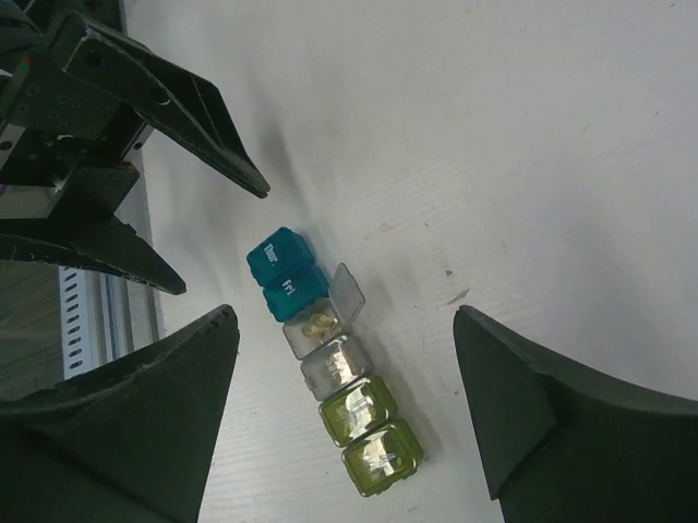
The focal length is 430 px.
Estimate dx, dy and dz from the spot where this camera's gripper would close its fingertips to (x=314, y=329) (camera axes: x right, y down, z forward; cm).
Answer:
(-2.1, 2.4, 12.0)

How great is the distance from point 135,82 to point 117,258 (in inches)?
4.53

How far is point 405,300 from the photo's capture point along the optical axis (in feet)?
0.894

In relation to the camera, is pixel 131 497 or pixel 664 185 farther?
pixel 664 185

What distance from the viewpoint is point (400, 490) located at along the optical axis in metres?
0.251

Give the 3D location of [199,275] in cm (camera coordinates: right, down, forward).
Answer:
(-12.3, 0.9, 34.2)

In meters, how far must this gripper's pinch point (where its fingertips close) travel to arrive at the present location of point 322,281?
0.129

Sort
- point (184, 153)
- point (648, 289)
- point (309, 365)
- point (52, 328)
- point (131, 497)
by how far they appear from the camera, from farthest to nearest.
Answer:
point (52, 328)
point (184, 153)
point (309, 365)
point (648, 289)
point (131, 497)

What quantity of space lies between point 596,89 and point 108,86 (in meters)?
0.266

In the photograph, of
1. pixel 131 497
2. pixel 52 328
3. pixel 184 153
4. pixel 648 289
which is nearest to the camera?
pixel 131 497

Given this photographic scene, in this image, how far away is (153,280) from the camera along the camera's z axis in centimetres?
27.5

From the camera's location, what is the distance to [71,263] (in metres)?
0.251

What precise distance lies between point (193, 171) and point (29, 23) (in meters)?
0.147

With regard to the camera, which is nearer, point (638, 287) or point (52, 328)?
point (638, 287)

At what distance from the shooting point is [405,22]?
0.312 meters

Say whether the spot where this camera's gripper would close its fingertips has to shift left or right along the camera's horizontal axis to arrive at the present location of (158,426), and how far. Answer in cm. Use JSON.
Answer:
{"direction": "left", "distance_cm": 3.9}

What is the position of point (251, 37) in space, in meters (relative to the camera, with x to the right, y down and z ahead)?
(-0.087, -0.200, 0.370)

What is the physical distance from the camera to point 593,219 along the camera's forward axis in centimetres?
23.9

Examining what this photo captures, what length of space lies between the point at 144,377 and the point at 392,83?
279mm

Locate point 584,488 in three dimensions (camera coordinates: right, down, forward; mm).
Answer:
(39, 37, 70)

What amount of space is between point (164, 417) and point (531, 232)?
223 mm

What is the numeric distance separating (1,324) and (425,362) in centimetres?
44.6

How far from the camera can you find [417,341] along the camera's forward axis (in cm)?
26.4

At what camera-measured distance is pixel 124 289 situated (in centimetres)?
37.7

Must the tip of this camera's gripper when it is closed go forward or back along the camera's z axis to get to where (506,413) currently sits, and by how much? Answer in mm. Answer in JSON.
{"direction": "back", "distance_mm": 48}

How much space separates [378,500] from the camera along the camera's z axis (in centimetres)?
25.5

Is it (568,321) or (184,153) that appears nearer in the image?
(568,321)
